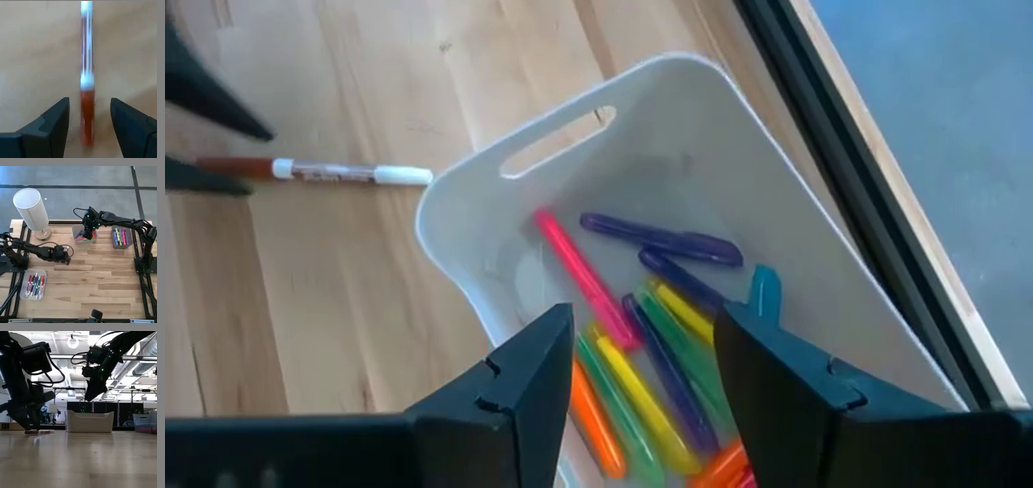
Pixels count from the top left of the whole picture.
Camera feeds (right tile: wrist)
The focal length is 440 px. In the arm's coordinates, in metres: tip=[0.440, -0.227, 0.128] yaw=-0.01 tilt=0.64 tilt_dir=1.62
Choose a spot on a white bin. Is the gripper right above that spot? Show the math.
White bin: at (709, 258)
Spot straight below the gripper: (638, 346)
Error right in the image ≈ 0.039 m
Error up in the image ≈ 0.044 m
Image right, in the arm's axes = (cos(yaw), sin(yaw)) = (cos(-0.01), sin(-0.01)) = (1.000, -0.010)
Image up, in the arm's axes = (-sin(yaw), cos(yaw)) = (0.010, 1.000)
Move = error right · image right + error up · image up = 0.039 · (1.000, -0.010) + 0.044 · (0.010, 1.000) = (0.039, 0.044) m
Goal = tip + move = (0.440, -0.227) + (0.039, 0.044) = (0.479, -0.183) m
Distance to move = √(0.039² + 0.044²) = 0.059 m
Lined up (within 0.02 m)? 0.059 ≥ 0.02, so no
